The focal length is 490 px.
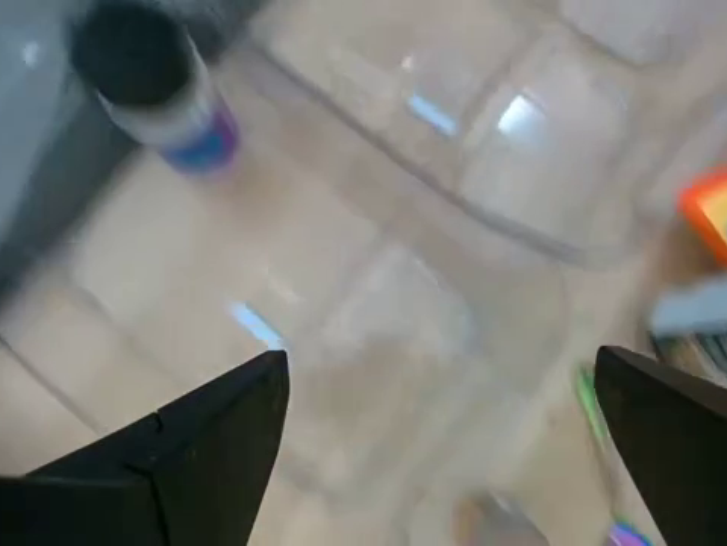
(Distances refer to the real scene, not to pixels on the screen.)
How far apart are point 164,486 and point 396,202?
0.255m

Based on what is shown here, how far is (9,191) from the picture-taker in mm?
311

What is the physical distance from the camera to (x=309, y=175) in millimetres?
307

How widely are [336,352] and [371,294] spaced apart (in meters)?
0.040

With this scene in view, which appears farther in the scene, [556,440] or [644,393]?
[556,440]

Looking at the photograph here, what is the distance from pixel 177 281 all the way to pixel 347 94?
0.156 metres

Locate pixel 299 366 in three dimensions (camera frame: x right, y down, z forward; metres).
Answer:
(-0.037, 0.054, 0.289)

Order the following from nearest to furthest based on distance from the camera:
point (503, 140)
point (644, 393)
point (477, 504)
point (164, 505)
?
point (164, 505) → point (644, 393) → point (477, 504) → point (503, 140)

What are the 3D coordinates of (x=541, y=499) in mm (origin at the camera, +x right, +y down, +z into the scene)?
(102, 130, 273)

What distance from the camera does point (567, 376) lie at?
28.4cm

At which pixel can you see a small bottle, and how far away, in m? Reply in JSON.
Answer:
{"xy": [155, 82], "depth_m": 0.199}

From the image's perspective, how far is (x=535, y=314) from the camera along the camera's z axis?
0.291 meters

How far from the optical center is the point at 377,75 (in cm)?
31.6

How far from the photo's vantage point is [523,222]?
299 millimetres

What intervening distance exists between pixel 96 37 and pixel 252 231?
0.427 feet

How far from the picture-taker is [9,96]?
321mm

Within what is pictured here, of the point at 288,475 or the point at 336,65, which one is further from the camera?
the point at 336,65

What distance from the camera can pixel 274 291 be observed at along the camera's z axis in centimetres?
29.6
